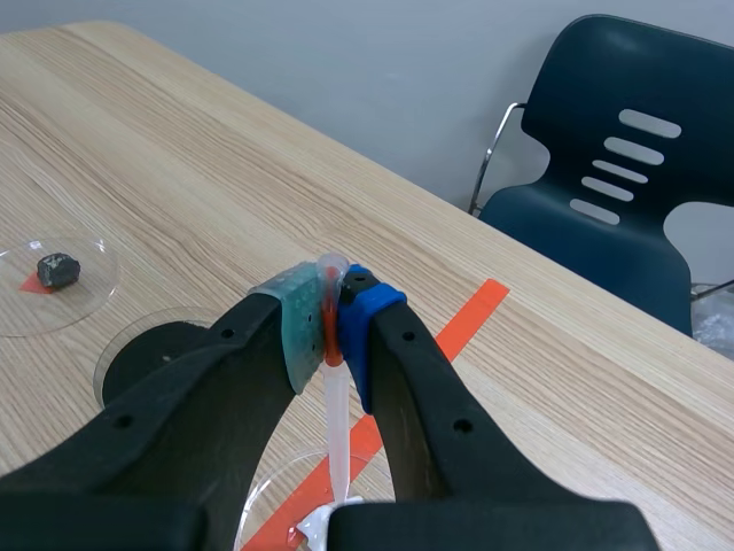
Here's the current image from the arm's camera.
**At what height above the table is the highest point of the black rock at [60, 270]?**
0.025 m

